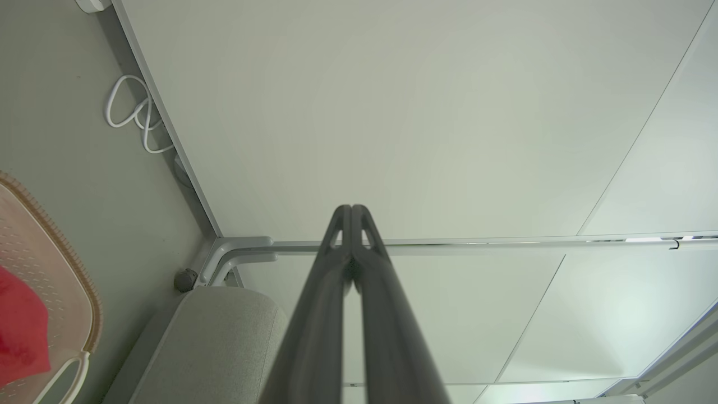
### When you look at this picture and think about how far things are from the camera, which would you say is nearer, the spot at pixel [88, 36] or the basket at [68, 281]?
The basket at [68, 281].

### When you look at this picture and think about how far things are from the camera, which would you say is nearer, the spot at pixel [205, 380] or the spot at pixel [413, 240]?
The spot at pixel [205, 380].

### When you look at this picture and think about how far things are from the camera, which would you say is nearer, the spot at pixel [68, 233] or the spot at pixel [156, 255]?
The spot at pixel [68, 233].

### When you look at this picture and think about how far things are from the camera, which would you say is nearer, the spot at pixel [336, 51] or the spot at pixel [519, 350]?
The spot at pixel [336, 51].

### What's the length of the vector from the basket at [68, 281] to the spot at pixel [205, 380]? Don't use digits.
Three hundred three millimetres.

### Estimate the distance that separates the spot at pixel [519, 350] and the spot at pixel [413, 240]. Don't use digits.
Nine hundred seventy-four millimetres.

